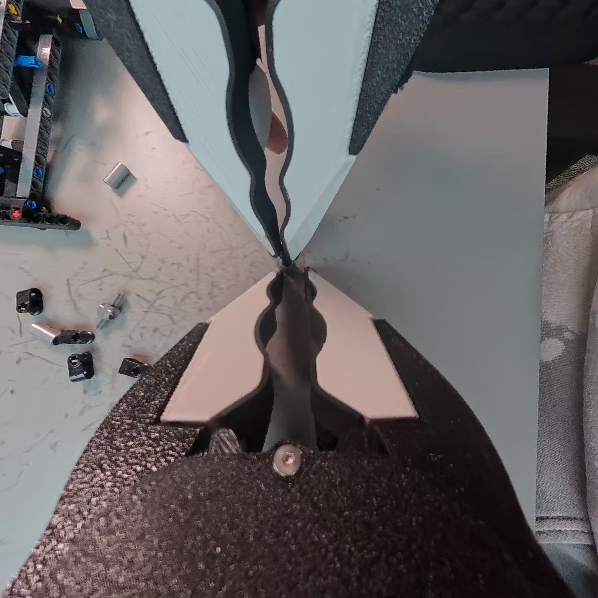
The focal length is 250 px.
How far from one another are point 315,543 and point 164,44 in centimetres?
12.2

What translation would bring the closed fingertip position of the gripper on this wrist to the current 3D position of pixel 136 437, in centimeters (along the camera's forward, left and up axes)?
(-9.4, 3.8, -4.7)

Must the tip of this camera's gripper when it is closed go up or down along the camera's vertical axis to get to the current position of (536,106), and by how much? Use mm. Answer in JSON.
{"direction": "up", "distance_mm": 122}

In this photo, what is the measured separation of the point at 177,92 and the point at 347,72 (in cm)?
5.3

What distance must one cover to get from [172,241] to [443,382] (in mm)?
162

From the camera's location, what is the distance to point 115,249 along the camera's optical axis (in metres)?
0.158

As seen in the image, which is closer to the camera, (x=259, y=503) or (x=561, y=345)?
(x=259, y=503)

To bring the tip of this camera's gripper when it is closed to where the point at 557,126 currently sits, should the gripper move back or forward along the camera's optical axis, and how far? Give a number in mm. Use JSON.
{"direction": "forward", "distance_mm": 98}

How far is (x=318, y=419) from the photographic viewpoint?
81 millimetres

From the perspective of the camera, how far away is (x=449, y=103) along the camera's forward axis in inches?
7.04

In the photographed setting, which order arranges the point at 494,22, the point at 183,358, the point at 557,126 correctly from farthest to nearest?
the point at 557,126
the point at 494,22
the point at 183,358

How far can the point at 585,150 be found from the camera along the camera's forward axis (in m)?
0.262

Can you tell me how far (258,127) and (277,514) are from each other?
5.21 inches

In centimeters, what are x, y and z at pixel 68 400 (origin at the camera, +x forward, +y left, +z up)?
(14.1, 12.9, -5.7)

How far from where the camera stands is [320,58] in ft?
0.214

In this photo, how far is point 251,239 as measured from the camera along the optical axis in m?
0.160

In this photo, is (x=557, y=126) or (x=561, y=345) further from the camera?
(x=557, y=126)

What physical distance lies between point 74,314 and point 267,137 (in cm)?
15.1

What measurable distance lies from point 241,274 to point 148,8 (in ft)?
0.357

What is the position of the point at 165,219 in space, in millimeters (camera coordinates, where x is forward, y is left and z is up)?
(162, 86, 52)

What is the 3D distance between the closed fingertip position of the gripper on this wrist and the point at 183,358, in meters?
0.088

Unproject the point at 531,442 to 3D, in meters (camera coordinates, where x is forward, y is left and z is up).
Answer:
(0.136, -0.126, -0.078)

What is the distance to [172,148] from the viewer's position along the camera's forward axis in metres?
0.172

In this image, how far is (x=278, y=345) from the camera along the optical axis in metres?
0.147

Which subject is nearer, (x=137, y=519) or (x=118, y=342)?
(x=137, y=519)

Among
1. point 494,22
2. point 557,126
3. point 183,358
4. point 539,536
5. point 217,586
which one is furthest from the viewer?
point 557,126

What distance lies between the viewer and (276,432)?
13.8 centimetres
